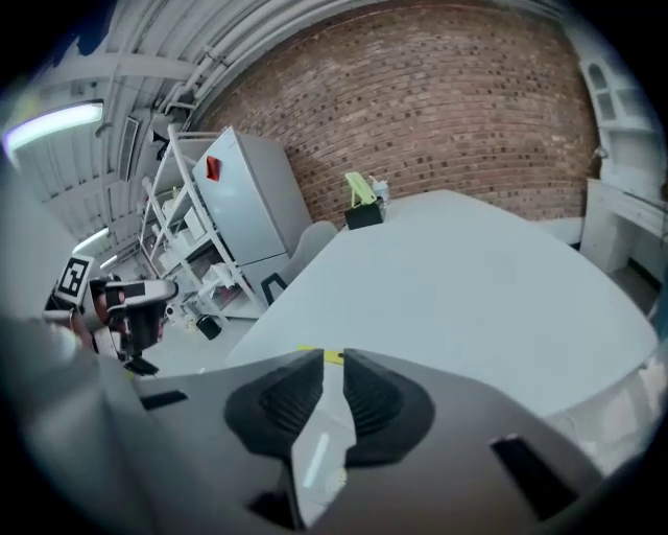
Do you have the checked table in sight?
no
